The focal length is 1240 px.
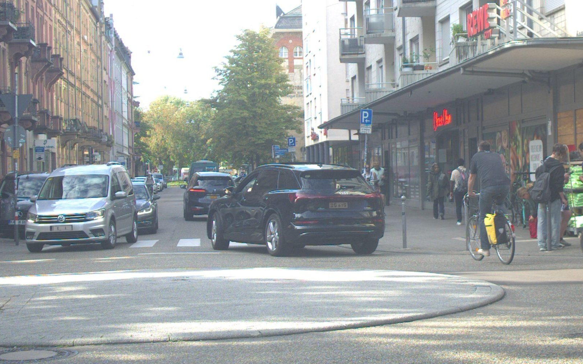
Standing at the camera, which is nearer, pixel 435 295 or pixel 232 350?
pixel 232 350

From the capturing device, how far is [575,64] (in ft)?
83.3

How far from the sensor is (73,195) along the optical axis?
28022 mm

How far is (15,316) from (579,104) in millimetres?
16577

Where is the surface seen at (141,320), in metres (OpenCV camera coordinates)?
(-1.36, 1.25, 11.24)

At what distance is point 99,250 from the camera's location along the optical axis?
24.6m

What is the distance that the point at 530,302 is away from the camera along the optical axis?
12595 mm

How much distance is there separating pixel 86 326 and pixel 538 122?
19.9 meters

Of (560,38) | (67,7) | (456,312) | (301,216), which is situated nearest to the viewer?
(456,312)

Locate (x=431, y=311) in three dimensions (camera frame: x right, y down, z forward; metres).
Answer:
(1.31, 1.21, 11.64)

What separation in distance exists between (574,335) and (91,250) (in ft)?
51.4

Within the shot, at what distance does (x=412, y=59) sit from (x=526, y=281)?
30.6 metres

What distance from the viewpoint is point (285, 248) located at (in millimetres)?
21481

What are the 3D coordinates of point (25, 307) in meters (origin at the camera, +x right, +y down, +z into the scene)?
(-2.70, 1.27, 12.57)

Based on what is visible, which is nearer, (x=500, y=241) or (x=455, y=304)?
(x=455, y=304)

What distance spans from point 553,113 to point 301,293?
15.9 m

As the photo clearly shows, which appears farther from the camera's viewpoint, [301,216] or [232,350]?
[301,216]

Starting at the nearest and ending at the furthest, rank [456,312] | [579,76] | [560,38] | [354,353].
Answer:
[354,353], [456,312], [560,38], [579,76]

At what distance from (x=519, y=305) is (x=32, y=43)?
48526 millimetres

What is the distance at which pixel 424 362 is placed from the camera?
9.11m

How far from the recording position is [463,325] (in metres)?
11.0

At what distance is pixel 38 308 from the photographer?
12454 mm

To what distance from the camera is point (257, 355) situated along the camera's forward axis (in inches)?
374
